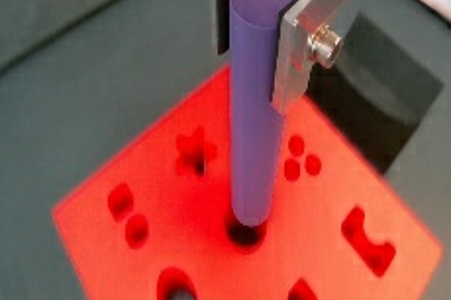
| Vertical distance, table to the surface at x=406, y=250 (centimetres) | 5.1 |
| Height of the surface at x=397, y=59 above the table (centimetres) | 2.5 |
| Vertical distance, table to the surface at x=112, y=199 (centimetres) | 4.5 |
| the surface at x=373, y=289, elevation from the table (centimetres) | 5.1 |
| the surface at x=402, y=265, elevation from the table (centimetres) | 5.1 |
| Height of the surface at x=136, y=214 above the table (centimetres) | 5.0 |
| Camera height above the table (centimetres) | 28.9 |
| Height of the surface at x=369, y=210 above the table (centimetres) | 5.1 |
